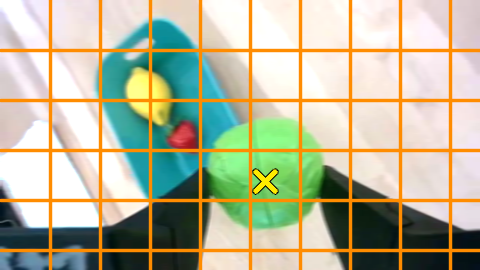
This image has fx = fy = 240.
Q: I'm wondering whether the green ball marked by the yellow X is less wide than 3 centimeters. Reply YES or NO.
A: NO.
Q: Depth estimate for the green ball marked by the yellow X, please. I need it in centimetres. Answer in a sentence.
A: I'd estimate 8.5 centimeters.
